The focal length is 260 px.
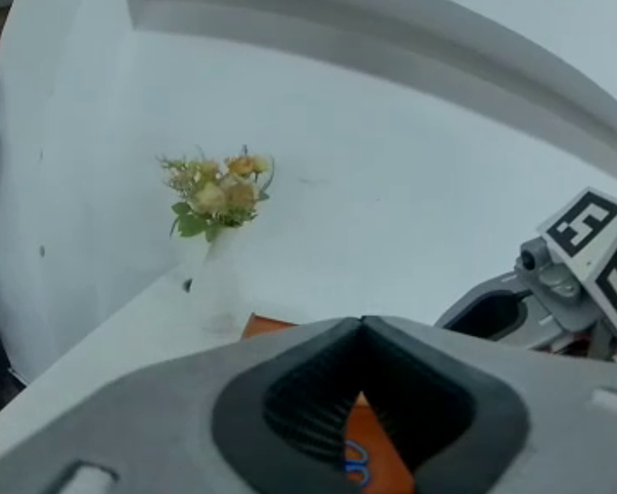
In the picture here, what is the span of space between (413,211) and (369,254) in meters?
0.16

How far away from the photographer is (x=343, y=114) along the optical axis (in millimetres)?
545

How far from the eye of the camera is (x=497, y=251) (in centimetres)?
62.6

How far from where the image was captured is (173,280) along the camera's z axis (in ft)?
1.97

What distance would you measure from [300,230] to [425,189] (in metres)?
0.33

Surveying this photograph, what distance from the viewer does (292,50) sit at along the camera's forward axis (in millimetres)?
505

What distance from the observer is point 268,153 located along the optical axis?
59.0cm

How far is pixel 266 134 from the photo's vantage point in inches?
22.65

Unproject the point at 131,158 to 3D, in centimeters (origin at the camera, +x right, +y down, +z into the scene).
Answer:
(-48.0, -21.1, 62.0)

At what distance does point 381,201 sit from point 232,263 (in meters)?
0.37

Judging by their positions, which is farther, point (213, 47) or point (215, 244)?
point (213, 47)

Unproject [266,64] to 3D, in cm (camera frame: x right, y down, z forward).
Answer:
(-11.6, -42.0, 52.1)

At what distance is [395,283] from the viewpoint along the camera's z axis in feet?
2.21

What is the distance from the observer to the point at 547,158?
524 millimetres

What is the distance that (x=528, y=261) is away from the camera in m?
0.17

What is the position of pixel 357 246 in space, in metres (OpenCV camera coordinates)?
(0.121, 0.000, 0.646)

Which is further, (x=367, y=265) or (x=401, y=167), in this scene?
(x=367, y=265)

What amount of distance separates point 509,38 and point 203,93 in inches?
28.72

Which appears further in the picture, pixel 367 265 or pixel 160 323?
pixel 367 265

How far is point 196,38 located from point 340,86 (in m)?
0.39

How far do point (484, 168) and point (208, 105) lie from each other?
0.72 meters
